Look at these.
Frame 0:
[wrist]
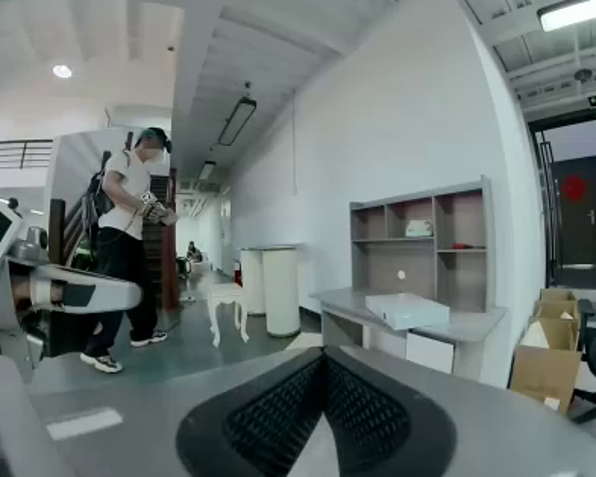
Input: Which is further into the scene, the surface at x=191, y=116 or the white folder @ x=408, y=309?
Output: The surface at x=191, y=116
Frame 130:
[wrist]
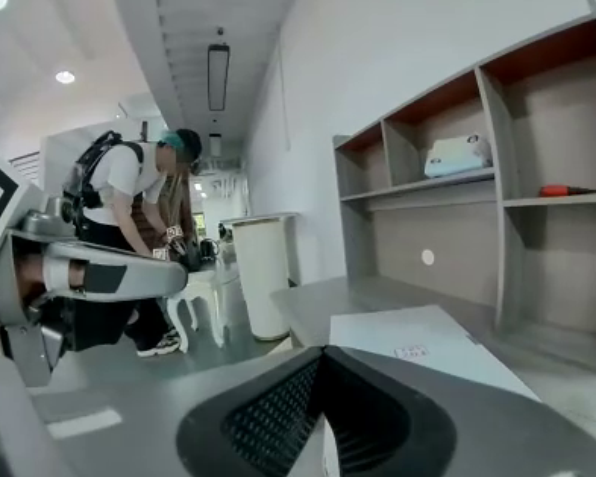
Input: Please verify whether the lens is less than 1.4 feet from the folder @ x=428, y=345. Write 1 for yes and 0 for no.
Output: 1
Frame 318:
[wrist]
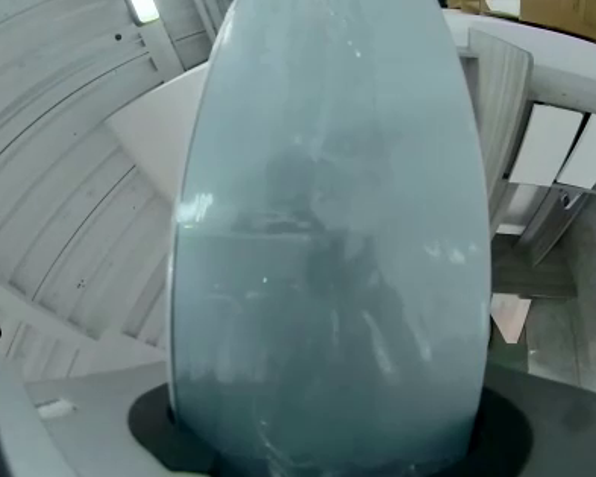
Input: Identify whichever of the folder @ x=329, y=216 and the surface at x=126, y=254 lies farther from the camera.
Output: The surface at x=126, y=254
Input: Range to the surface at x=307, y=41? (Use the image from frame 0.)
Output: Around 5.8 feet
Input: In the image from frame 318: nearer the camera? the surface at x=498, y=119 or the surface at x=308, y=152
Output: The surface at x=308, y=152
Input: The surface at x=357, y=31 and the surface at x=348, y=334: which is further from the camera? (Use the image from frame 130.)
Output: The surface at x=357, y=31
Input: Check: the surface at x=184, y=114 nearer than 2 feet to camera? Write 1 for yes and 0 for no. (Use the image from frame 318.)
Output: 0
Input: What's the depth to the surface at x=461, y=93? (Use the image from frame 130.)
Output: Around 1.3 feet
